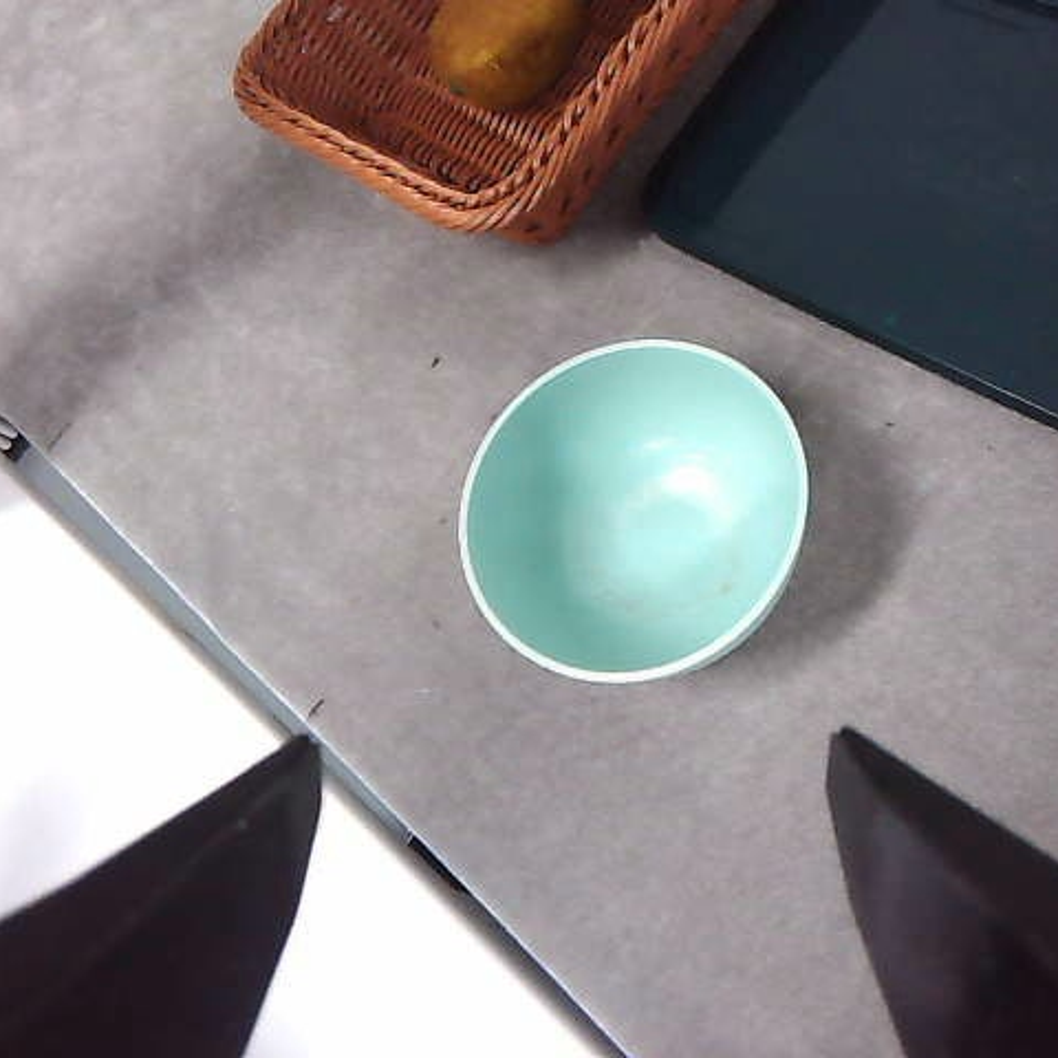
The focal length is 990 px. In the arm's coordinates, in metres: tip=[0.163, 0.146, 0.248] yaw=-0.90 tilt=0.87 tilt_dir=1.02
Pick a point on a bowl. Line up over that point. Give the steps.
Bowl: at (635, 494)
Spot straight below the gripper: (834, 899)
Offset right in the picture: about -0.059 m
Offset up in the picture: about 0.145 m
Picture right, in the arm's axes = (cos(yaw), sin(yaw)) = (cos(-0.90), sin(-0.90)) = (0.622, -0.783)
Picture up, in the arm's axes = (-sin(yaw), cos(yaw)) = (0.783, 0.622)
Move = offset right * picture right + offset up * picture up = -0.059 * (0.622, -0.783) + 0.145 * (0.783, 0.622) = (0.077, 0.136) m
New position = tip + move = (0.163, 0.146) + (0.077, 0.136) = (0.240, 0.282) m
Distance to move = sqrt(0.077^2 + 0.136^2) = 0.156 m
Lined up before moving (within 0.02 m)? 0.156 >= 0.02, so no
